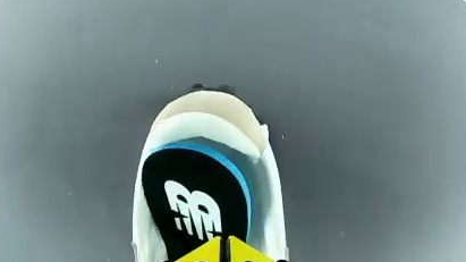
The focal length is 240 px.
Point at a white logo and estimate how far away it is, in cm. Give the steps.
Position in the image: (198, 211)
Endpoints: (169, 201), (221, 224)
Span in pixels = sqrt((221 - 169)^2 + (224 - 201)^2) = 57 px
Actual span: about 3.0 cm
Depth = focal length * actual span / span in pixels = 240 * 3.0 / 57 = 12.6 cm
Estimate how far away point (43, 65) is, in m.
0.217
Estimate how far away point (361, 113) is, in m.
0.214
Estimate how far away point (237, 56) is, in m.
0.216
